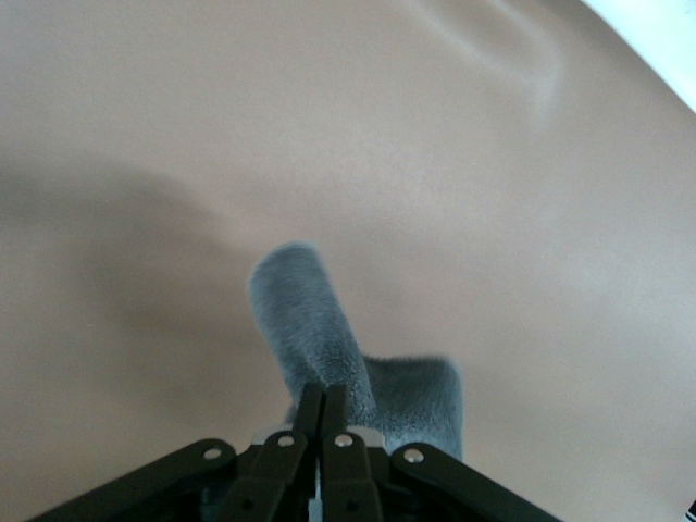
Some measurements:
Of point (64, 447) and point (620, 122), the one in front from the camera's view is point (64, 447).
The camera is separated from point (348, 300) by 454 mm.
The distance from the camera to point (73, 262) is 342 mm.
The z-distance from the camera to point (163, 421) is 419 mm.
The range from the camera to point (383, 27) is 375 mm.
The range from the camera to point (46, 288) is 341 mm.
